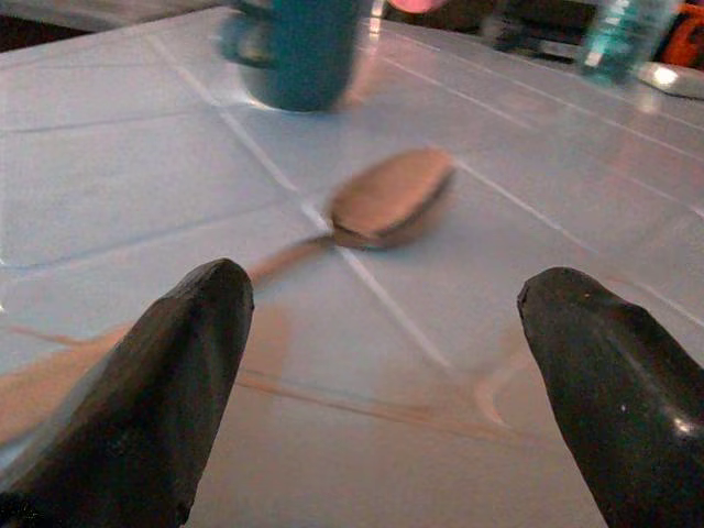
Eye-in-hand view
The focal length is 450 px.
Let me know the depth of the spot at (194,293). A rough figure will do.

3 in.

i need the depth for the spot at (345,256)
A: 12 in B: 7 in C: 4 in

B

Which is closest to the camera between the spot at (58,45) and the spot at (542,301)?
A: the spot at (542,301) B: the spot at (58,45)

A

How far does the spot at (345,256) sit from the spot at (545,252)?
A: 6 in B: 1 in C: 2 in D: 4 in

D

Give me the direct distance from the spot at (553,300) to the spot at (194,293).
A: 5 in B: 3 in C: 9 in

B

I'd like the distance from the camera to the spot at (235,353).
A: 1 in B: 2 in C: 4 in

C

